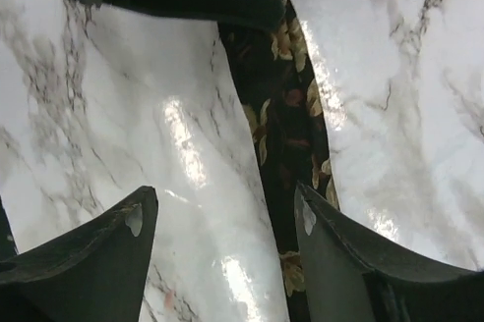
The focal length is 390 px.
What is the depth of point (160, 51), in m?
0.239
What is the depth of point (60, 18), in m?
0.251
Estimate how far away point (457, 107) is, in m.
0.210
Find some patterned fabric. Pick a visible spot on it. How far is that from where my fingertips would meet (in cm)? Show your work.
Where the fingertips would meet: pixel (223, 195), depth ≈ 14.9 cm
Patterned fabric: pixel (271, 64), depth ≈ 21.7 cm
Forward = object depth - fingertip depth = 21.7 - 14.9 = 6.8 cm
Right of the fingertips ≈ 2.4 cm
Down from the fingertips ≈ -6.5 cm
Total distance = sqrt(forward^2 + right^2 + down^2) = sqrt(6.8^2 + 2.4^2 + (-6.5)^2) = 9.7 cm
